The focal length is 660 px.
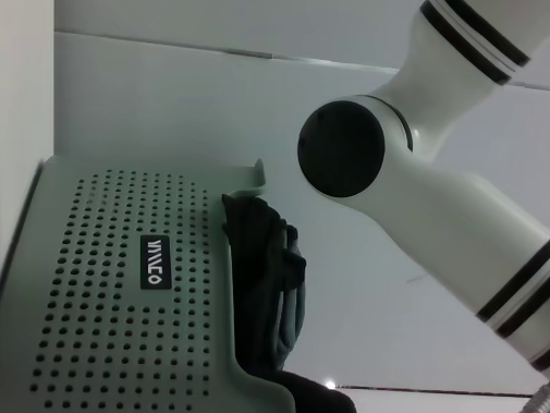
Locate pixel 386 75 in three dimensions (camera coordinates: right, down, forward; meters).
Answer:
(0.110, -0.130, 0.666)

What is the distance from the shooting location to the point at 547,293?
1.115 ft

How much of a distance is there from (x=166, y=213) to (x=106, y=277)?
0.081m

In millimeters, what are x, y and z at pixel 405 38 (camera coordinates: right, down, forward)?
(126, -162, 652)

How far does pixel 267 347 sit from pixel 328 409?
0.068 meters

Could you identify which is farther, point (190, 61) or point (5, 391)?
point (190, 61)

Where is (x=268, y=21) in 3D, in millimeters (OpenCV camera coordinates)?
(-6, -175, 631)

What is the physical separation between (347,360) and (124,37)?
1.472 ft

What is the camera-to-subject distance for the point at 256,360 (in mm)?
420

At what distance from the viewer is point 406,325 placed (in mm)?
788

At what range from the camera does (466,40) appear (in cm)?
35.8

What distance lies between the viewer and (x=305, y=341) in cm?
77.9

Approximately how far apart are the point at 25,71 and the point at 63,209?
0.103 metres

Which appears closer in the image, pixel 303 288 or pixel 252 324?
pixel 252 324

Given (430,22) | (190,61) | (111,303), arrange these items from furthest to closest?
(190,61) → (111,303) → (430,22)

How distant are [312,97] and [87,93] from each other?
220mm

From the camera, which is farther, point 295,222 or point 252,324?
point 295,222

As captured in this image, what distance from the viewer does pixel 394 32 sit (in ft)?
2.127

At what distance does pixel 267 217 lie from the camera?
514 millimetres

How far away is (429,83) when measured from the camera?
1.255 ft

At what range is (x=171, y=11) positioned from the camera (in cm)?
61.8

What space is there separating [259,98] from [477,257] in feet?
1.172

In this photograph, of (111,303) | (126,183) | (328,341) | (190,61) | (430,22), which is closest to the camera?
(430,22)
